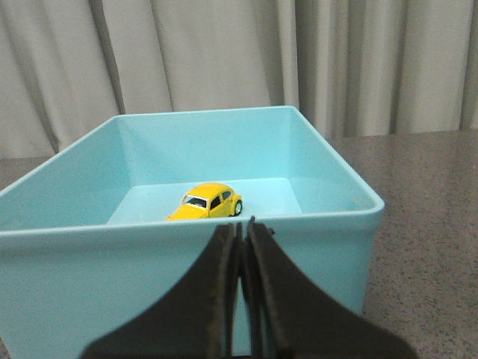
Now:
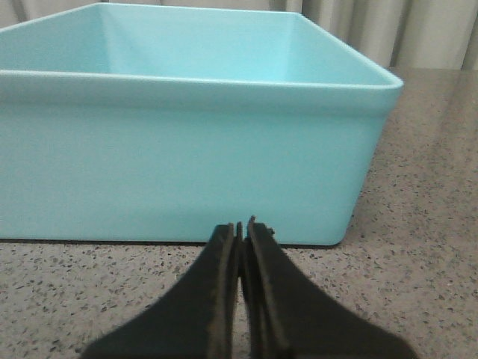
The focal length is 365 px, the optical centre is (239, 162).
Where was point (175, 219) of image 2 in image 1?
hidden
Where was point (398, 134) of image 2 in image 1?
[402, 213]
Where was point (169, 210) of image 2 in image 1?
hidden
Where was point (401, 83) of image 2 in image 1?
[383, 204]
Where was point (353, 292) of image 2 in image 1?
out of view
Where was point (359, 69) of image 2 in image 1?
[349, 181]
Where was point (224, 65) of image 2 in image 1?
[232, 158]
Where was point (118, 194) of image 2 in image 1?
hidden
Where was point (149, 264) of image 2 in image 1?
out of view
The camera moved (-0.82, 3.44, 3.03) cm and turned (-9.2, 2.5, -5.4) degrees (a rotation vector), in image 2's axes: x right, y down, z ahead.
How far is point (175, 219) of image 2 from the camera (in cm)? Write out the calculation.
Match in image 1: hidden, so can't triangulate
Estimated depth ≈ 20.5 cm
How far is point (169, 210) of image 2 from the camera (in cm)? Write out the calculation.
Match in image 1: hidden, so can't triangulate
Estimated depth ≈ 20.2 cm
